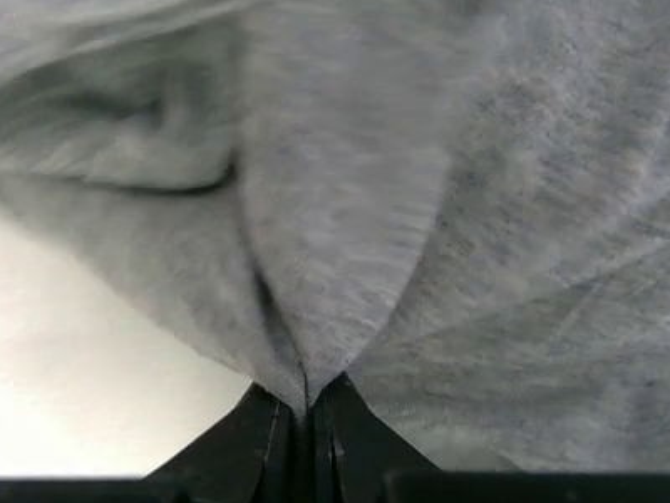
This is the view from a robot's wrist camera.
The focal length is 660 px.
**Question:** Need the closer of the spot at column 603, row 327 and the spot at column 293, row 440 to the camera.
**Answer:** spot at column 293, row 440

**Question:** Could you estimate how far the spot at column 419, row 17 is from the camera (inches)?
**Answer:** 5.0

**Question:** Estimate depth: the spot at column 325, row 302. Report lengths in inches.
**Answer:** 4.8

**Question:** What's the depth of the spot at column 268, row 295 in this frame (inches)?
**Answer:** 4.8

**Question:** How much distance lies between the spot at column 325, row 302 and the spot at column 419, row 17, point to point (inches)?
**Answer:** 2.2

**Question:** how far away is the spot at column 295, row 425 from the camera in this shot
Report lengths in inches.
**Answer:** 4.3

**Question:** Estimate, in the real 3D scene, the distance from the spot at column 295, row 425 to the spot at column 603, row 327. Report lengths in inches.
**Answer:** 2.9

